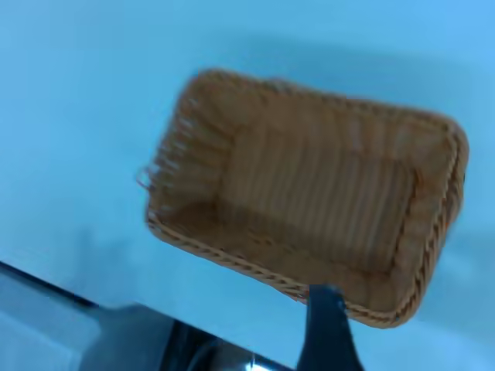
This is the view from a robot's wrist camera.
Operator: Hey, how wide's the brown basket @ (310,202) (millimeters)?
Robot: 196 mm
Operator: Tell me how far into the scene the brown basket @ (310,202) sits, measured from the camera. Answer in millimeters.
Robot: 586 mm
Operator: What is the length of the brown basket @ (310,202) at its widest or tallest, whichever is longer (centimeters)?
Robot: 30.5 cm
